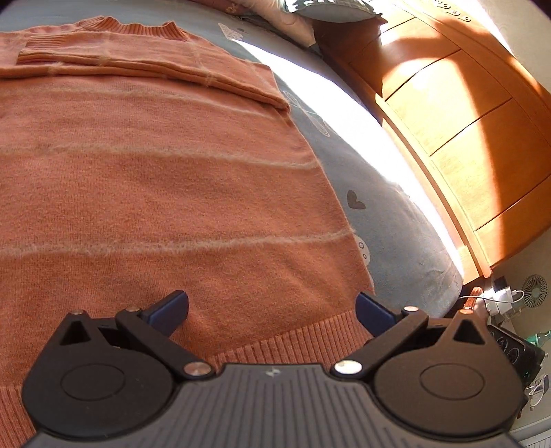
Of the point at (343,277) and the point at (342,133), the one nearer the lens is the point at (343,277).
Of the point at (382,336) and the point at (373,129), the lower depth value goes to the point at (382,336).
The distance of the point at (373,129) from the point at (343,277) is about 581mm.
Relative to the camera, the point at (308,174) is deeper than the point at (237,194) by 77mm.
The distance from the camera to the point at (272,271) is 208mm.
